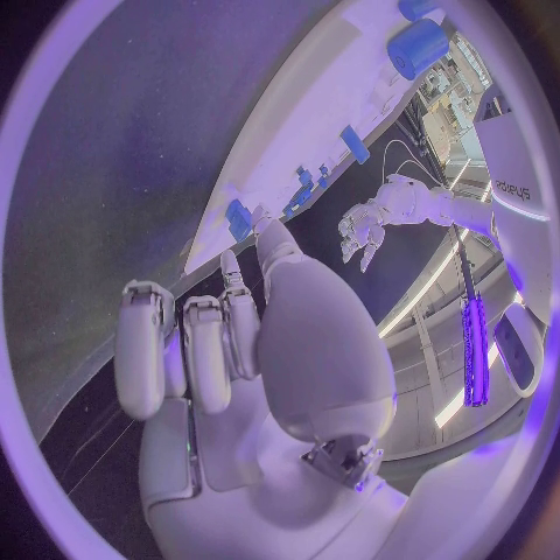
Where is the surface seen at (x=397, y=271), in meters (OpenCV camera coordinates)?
(1.124, -0.059, 1.190)

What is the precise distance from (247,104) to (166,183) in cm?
5.6

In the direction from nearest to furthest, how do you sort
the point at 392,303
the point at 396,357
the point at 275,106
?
1. the point at 275,106
2. the point at 392,303
3. the point at 396,357

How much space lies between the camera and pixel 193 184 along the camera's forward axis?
85mm

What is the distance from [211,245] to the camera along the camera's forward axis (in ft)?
0.583

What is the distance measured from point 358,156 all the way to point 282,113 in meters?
0.111

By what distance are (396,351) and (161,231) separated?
362.3 centimetres

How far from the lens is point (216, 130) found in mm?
65

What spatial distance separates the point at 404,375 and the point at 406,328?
3.263 feet

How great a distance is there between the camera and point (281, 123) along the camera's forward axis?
75 mm

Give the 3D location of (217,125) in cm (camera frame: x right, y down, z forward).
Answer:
(-2.9, -6.3, 6.3)

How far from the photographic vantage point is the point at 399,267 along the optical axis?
3.862ft

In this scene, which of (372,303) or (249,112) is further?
(372,303)

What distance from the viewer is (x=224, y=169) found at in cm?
9.4

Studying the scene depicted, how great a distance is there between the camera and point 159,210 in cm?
7.7

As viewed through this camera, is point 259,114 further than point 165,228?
No

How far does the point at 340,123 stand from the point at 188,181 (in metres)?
0.142

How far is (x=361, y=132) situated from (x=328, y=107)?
207 millimetres

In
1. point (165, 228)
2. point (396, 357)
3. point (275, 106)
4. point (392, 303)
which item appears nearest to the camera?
point (275, 106)

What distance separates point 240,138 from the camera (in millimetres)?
80

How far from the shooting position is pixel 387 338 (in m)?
2.845

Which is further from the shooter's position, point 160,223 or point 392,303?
point 392,303

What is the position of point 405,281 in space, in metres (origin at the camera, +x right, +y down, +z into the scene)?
(1.240, 0.019, 1.194)
